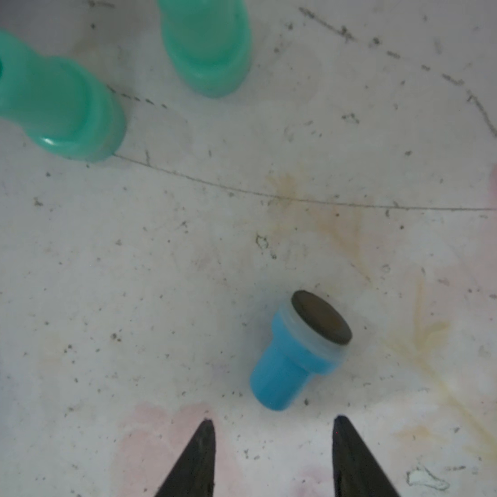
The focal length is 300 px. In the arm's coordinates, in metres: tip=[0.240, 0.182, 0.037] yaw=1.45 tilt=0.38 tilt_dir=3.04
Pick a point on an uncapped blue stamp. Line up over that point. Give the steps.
Uncapped blue stamp: at (299, 352)
Spot straight below the gripper: (273, 419)
Error right in the image ≈ 0.008 m
Error up in the image ≈ 0.026 m
Image right, in the arm's axes = (cos(yaw), sin(yaw)) = (cos(1.45), sin(1.45)) = (0.121, 0.993)
Image up, in the arm's axes = (-sin(yaw), cos(yaw)) = (-0.993, 0.121)
Move = error right · image right + error up · image up = 0.008 · (0.121, 0.993) + 0.026 · (-0.993, 0.121) = (-0.025, 0.011) m
Goal = tip + move = (0.240, 0.182) + (-0.025, 0.011) = (0.215, 0.193) m
Length of the move = √((-0.025)² + 0.011²) = 0.027 m
Lined up to begin with (within 0.02 m)? 0.027 ≥ 0.02, so no
